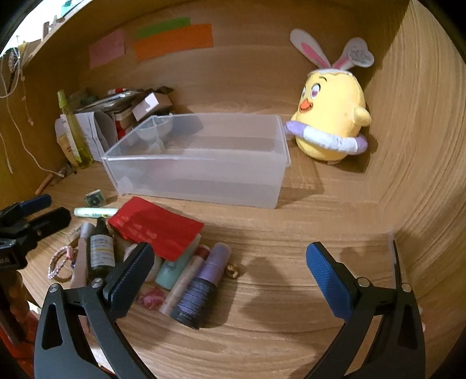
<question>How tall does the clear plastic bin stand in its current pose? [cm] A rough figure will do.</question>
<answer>8 centimetres</answer>
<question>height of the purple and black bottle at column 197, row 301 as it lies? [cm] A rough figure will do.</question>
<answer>3 centimetres</answer>
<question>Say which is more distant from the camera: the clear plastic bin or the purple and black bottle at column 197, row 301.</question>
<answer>The clear plastic bin</answer>
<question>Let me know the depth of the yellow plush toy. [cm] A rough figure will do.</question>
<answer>23 centimetres</answer>
